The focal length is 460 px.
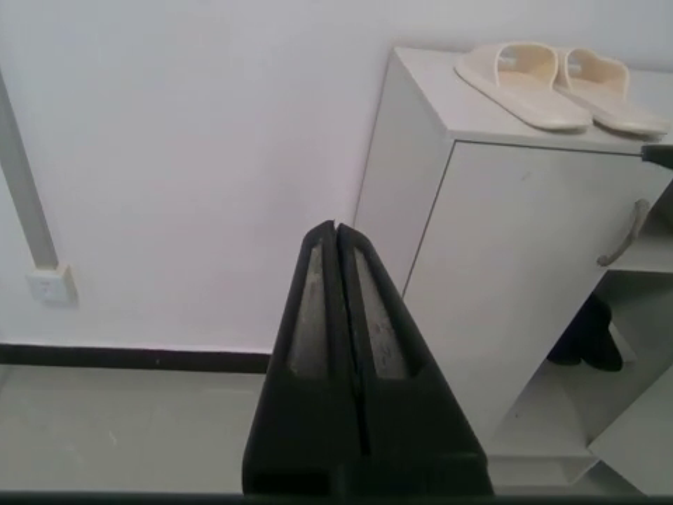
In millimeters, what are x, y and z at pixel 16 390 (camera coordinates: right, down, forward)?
(-790, 341, 1050)

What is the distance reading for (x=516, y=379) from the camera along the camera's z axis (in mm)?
822

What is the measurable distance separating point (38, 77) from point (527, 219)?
30.06 inches

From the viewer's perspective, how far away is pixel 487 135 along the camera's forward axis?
19.74 inches

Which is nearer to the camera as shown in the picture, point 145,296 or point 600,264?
point 600,264

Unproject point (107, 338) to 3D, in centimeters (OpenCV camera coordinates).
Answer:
(-57.1, 21.4, 108.4)

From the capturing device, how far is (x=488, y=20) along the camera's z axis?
2.443 feet

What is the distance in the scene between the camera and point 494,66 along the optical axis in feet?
1.963

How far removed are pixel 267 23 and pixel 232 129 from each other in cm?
18.4

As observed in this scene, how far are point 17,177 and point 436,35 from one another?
0.761 metres

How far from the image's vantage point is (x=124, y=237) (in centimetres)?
90.6

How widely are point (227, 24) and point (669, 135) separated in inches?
24.09

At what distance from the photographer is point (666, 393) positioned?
0.891 m

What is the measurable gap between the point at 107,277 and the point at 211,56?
53.6 centimetres

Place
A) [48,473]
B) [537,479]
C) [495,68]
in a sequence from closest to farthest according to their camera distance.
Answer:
[495,68], [48,473], [537,479]

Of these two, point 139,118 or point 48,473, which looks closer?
point 139,118

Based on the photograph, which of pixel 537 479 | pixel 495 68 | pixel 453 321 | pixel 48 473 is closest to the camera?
pixel 495 68

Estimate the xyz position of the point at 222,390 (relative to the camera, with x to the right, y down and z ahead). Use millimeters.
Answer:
(-297, 356, 1151)

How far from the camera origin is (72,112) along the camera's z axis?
29.05 inches

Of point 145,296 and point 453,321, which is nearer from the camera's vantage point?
point 453,321

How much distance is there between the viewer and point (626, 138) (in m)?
0.550

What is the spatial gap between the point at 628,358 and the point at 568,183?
599 mm

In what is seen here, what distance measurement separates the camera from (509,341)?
74.8cm
